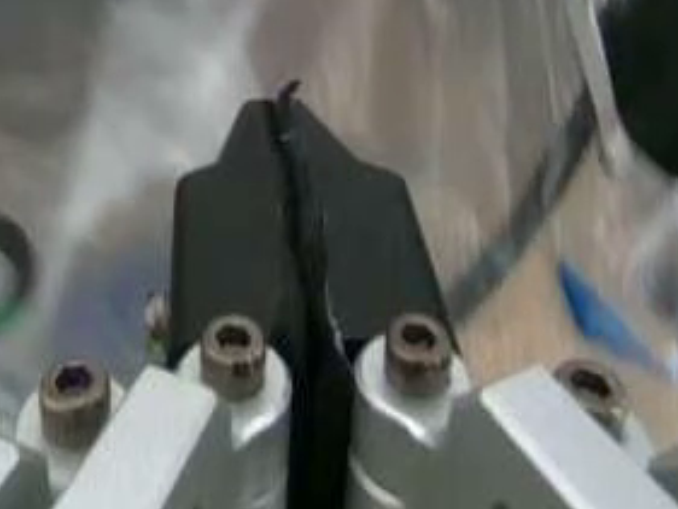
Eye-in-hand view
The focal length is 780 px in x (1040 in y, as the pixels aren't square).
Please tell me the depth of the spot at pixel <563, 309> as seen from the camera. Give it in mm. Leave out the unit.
707
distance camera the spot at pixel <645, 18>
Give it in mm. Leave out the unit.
205
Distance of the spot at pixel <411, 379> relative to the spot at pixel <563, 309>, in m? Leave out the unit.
0.638
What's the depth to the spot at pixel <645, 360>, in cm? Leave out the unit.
68.3
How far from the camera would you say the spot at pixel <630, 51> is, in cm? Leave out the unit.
20.7
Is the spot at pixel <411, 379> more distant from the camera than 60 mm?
Yes.
